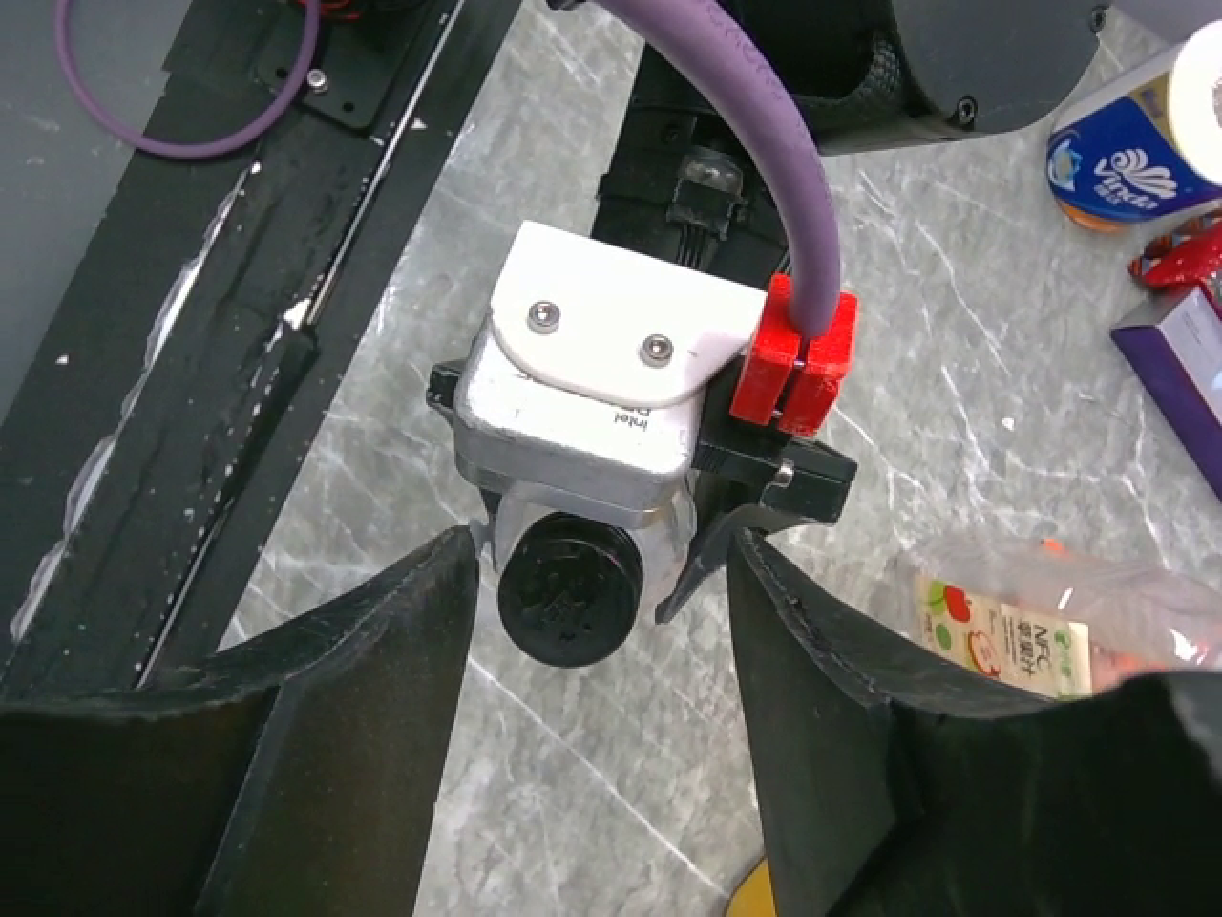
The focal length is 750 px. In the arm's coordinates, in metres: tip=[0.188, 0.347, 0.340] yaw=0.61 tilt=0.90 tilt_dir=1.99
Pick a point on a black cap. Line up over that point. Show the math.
Black cap: pixel (569, 583)
Where the gripper would land: (594, 545)
Error right in the image ≈ -0.005 m
Error up in the image ≈ -0.009 m
Image right, in the arm's axes = (cos(yaw), sin(yaw)) = (cos(0.61), sin(0.61)) = (0.820, 0.573)
Image up, in the arm's axes = (-sin(yaw), cos(yaw)) = (-0.573, 0.820)
Move = error right × image right + error up × image up = -0.005 × (0.820, 0.573) + (-0.009) × (-0.573, 0.820) = (0.001, -0.010) m
Goal = tip + move = (0.188, 0.347) + (0.001, -0.010) = (0.189, 0.337) m
Distance to move = √(0.001² + (-0.010)²) = 0.010 m
Already lined up (within 0.02 m)? 0.010 < 0.02, so yes
